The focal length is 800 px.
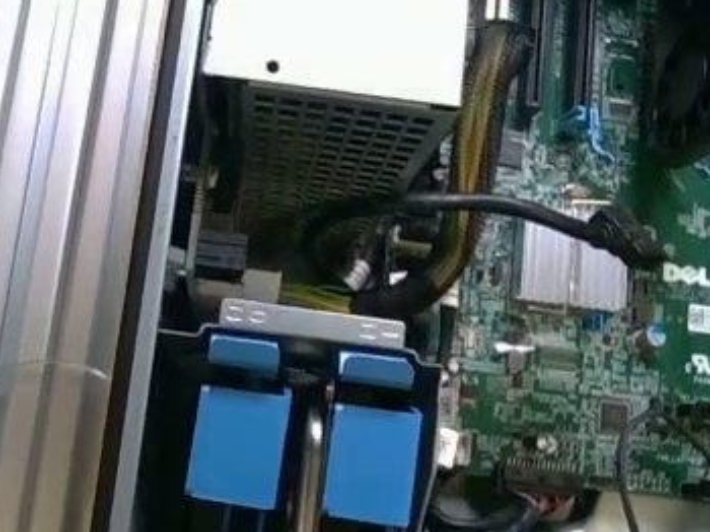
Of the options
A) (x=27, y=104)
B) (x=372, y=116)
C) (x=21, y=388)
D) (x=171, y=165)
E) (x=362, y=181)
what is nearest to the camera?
(x=171, y=165)

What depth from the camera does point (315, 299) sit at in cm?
25.8

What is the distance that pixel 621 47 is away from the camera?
380mm

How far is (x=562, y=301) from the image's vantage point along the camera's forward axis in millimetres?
339

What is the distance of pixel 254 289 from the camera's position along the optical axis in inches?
9.58

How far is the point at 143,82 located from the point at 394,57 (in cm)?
20.5

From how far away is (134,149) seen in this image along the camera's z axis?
363mm

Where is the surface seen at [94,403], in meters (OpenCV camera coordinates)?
(-0.113, 0.060, 0.334)

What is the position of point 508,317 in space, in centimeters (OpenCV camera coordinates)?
(6.3, 2.2, 34.4)

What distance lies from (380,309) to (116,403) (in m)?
0.117

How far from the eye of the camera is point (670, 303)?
14.07 inches

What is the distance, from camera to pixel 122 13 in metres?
0.375

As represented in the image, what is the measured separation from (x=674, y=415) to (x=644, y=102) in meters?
0.136

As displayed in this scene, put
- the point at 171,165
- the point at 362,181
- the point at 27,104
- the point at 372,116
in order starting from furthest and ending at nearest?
the point at 27,104, the point at 362,181, the point at 372,116, the point at 171,165

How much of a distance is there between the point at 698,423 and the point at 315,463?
8.60 inches

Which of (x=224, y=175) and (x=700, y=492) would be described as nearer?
(x=224, y=175)

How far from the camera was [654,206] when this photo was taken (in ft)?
1.201

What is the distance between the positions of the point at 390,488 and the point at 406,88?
0.311 ft

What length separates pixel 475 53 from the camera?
279 mm

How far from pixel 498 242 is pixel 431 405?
169 millimetres

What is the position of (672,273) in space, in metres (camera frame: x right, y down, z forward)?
(0.134, 0.004, 0.360)

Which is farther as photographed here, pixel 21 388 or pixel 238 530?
pixel 21 388

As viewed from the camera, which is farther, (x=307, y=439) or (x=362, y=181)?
(x=362, y=181)
